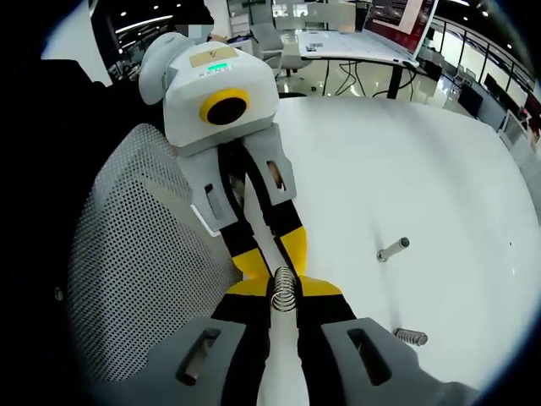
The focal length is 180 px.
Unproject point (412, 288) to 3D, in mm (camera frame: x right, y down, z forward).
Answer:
(171, 112, 159)

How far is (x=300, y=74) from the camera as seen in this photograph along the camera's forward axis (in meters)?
2.01

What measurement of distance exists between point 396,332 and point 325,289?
167 mm

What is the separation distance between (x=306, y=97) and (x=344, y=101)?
97 mm

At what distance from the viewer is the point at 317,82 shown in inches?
75.27

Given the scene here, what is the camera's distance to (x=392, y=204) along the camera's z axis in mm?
223

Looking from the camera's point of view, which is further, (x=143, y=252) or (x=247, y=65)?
(x=143, y=252)

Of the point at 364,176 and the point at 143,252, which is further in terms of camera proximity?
the point at 364,176

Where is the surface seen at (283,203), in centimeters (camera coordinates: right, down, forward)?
(0.5, 0.2, 13.4)

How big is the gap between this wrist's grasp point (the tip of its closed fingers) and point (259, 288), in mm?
40

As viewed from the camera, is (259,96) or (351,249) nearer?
(259,96)

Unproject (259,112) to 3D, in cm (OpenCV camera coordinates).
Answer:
(-1.1, -5.4, 10.1)

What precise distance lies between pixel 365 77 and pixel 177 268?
312.0 centimetres

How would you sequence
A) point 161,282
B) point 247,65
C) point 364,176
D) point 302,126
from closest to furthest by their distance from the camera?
point 247,65 → point 161,282 → point 364,176 → point 302,126

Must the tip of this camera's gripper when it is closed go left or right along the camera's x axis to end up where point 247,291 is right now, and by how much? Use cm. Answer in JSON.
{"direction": "left", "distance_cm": 2.0}

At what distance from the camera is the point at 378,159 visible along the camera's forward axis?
0.27 meters

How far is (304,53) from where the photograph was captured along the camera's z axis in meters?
0.25

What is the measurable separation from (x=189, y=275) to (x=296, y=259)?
113 mm

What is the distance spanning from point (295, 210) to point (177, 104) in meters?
0.11

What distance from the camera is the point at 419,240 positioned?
189mm

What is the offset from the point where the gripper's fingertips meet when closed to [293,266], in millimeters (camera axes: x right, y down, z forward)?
(9, -11, 6)

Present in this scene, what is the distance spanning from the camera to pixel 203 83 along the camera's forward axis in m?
0.07

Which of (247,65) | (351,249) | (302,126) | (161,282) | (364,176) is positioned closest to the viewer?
(247,65)

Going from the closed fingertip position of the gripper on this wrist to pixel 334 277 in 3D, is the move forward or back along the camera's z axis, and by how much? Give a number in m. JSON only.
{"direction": "forward", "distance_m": 0.061}

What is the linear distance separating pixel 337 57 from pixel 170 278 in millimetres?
425

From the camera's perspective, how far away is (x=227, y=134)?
11.3 cm

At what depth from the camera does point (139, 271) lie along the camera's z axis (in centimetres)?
11.2
